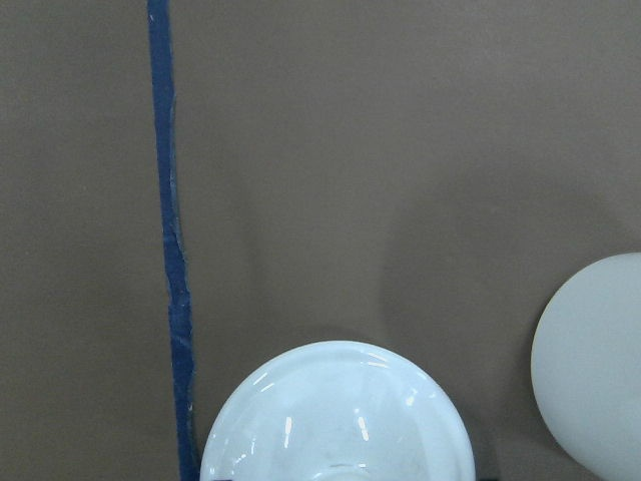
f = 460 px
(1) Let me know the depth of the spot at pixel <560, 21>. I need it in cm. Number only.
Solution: 21.4
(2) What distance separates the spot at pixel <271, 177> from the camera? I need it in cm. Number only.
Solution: 20.3
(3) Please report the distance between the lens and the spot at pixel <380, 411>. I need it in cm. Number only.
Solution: 18.7
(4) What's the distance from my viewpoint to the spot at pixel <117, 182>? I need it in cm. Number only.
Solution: 20.0
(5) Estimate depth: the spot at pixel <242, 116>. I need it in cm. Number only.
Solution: 20.4
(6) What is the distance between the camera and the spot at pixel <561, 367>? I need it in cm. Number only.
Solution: 17.7
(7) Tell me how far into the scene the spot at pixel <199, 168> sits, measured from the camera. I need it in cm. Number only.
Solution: 20.2
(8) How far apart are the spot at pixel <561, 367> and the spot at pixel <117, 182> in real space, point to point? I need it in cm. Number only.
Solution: 19.5
